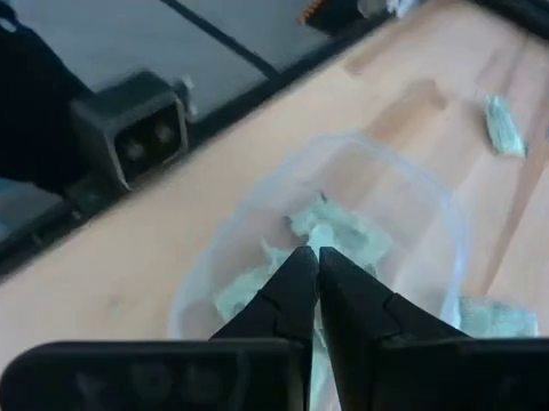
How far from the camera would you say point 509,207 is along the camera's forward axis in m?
0.252

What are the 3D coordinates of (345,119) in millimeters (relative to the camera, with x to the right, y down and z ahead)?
(53, -64, 274)

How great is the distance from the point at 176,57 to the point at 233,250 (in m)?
1.497

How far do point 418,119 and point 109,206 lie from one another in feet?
0.753

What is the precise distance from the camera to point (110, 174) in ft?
0.605

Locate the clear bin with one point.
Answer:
(434, 230)

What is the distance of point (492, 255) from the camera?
22.7cm

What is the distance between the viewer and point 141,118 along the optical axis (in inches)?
6.92

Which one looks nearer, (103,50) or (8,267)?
(8,267)

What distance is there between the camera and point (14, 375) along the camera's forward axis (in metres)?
0.036

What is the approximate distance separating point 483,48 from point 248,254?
0.341m

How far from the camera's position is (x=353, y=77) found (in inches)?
12.01

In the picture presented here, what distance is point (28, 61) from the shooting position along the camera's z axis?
535 mm

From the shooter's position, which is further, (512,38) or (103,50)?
(103,50)

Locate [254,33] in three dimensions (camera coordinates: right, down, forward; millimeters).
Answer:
(-90, -783, 1693)

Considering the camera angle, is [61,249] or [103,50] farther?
[103,50]

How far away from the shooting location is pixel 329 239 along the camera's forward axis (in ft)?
0.682

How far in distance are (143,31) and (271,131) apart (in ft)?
5.179
